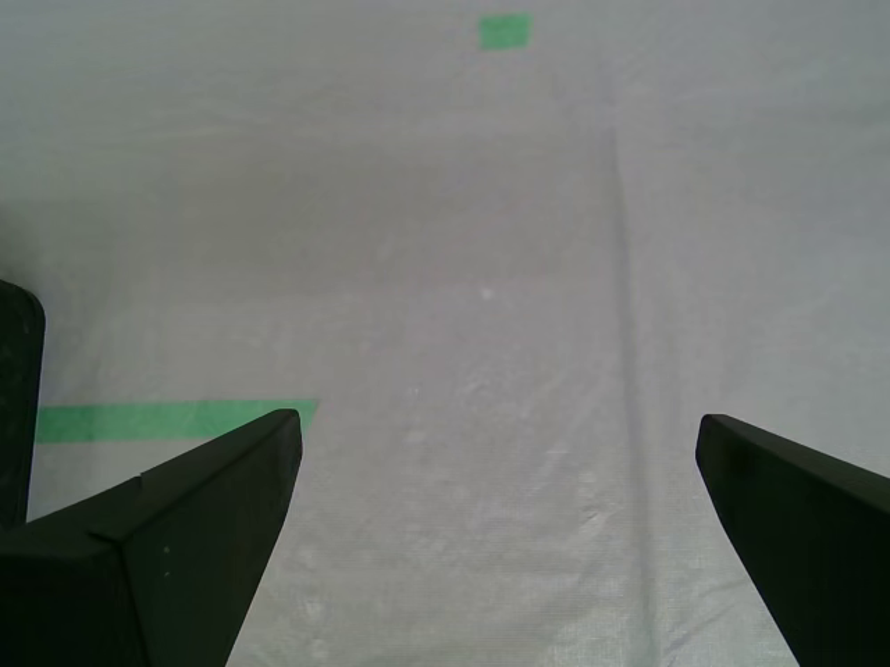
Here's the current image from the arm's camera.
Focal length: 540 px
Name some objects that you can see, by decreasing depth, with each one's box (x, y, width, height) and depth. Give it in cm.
- green tape strip: [36, 400, 281, 43]; 27.7 cm
- black plastic object: [0, 281, 46, 251]; 27.3 cm

